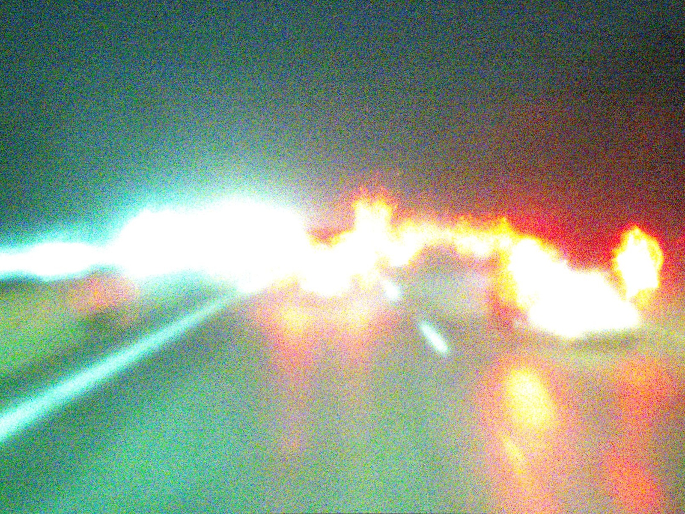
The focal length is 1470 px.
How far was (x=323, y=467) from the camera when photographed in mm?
9588

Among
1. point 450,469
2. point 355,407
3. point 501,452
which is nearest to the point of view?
point 450,469

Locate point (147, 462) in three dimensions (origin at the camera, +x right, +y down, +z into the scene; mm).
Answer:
(-1297, 1359, 9769)

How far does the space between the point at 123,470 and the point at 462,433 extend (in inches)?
114

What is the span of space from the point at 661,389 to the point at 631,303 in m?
3.70

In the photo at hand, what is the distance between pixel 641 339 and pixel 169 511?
11180mm

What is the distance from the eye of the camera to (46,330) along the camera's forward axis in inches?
707

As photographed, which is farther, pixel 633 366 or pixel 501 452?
pixel 633 366

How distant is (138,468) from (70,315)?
983 centimetres

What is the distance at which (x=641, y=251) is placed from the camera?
18178mm

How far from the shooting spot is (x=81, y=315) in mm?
20118

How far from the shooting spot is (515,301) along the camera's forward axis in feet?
59.6

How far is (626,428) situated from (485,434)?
134 centimetres

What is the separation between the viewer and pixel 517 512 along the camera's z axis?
26.0ft

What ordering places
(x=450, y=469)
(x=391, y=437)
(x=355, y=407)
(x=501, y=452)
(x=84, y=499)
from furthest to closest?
(x=355, y=407), (x=391, y=437), (x=501, y=452), (x=450, y=469), (x=84, y=499)

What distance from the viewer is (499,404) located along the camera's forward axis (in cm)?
1312

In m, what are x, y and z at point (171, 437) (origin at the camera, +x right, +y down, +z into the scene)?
(-1.27, 1.33, 10.92)

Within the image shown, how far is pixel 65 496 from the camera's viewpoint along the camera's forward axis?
8.48 m

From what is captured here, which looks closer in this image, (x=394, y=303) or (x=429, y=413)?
(x=429, y=413)

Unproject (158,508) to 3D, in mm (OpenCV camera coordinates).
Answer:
(-1027, 1394, 8203)

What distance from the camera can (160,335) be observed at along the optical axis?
20.7 meters

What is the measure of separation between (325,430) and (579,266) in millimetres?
7392

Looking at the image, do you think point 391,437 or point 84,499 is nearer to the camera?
point 84,499
